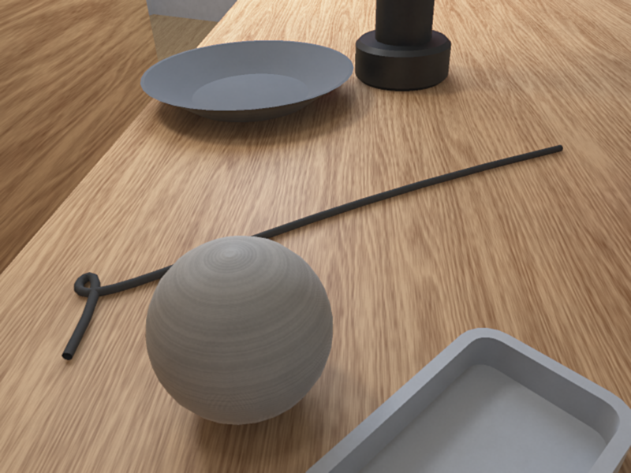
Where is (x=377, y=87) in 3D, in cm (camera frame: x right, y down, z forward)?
(5.5, -13.2, 48.2)

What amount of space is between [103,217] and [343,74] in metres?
0.234

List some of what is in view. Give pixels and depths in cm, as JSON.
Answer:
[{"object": "ball", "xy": [239, 329], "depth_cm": 16.6}]

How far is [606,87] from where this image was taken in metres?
0.470

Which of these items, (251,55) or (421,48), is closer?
(421,48)

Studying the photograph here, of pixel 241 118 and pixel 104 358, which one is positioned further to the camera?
pixel 241 118

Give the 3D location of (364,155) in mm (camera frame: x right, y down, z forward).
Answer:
(34, -56, 380)

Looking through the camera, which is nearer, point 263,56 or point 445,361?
point 445,361

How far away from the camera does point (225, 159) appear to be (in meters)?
0.383

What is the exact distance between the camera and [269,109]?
0.401 m

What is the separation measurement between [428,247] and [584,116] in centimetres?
22.1

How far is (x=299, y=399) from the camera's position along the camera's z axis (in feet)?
0.615

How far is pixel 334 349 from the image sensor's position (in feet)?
0.765

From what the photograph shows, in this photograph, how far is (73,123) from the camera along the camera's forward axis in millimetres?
821

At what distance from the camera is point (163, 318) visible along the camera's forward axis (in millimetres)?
174

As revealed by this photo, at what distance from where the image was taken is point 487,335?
0.695 ft

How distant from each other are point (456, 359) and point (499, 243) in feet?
0.345

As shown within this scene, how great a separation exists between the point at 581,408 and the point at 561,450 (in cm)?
1.7
